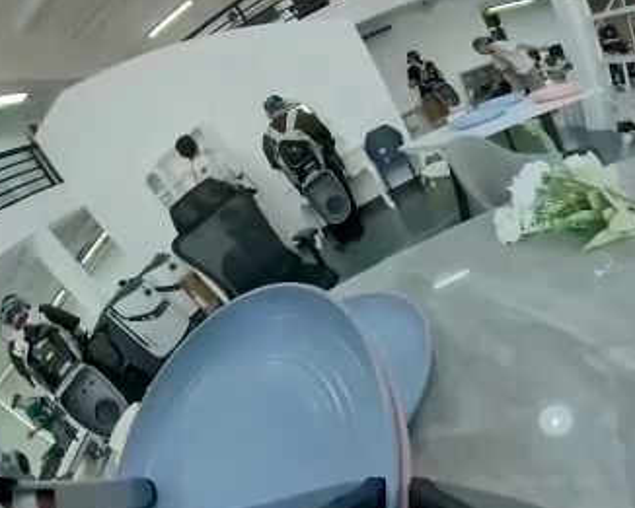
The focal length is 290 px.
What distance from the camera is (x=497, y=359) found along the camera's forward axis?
0.206 m

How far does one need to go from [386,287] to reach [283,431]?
0.301 m

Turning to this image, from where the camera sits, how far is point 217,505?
14.4 centimetres

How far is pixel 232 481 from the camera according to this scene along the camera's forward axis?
14.8 cm

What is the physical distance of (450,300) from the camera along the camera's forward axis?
1.011 feet

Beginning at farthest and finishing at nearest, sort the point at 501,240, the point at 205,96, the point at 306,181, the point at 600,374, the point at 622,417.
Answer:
the point at 205,96, the point at 306,181, the point at 501,240, the point at 600,374, the point at 622,417

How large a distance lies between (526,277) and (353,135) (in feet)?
11.418

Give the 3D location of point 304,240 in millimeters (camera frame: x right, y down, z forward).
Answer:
(-64, -69, 1533)

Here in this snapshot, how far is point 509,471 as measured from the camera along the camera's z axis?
126 millimetres

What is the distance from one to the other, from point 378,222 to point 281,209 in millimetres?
1201

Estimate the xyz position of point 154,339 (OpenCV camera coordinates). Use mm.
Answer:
(-1784, 820, 3038)

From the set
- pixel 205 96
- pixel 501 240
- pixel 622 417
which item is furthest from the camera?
pixel 205 96

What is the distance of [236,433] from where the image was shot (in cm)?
17.0

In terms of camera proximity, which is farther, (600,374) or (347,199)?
(347,199)

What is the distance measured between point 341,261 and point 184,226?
1504mm

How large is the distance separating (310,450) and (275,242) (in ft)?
5.448

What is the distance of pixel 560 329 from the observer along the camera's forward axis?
0.187 meters

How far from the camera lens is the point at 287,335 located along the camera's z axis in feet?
0.596

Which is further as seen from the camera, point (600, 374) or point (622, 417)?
point (600, 374)

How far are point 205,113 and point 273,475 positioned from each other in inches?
152.99

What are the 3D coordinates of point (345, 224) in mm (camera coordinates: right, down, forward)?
(273, -294, 2996)

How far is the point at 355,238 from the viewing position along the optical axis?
304.7 centimetres

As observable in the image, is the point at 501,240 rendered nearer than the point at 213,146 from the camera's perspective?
Yes
